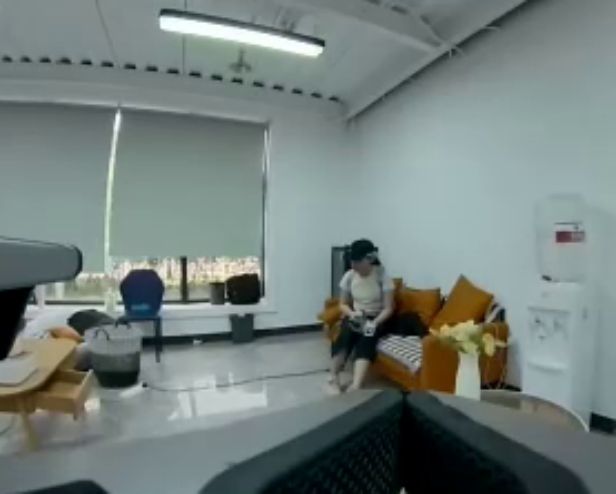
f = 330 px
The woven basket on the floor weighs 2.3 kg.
Measure how much further back the spot at 383,61 is relative to the sofa near 448,312. Use m. No need to be exact. -> 0.7 m
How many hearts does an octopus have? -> Three
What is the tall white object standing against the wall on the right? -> A water dispenser
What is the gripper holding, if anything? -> Nothing that can be seen
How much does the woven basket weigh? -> 2.3 kg
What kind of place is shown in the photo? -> It is a bright indoor room with white walls, a shiny floor and large windows with shades.
Find the real distance, not the image one, between the spot at 292,343 and the sofa near 448,312. Use m. No need to be exact. -> 1.9 m
Am I right that the spot at 261,408 is closer to the camera than the spot at 376,190, or not? -> yes
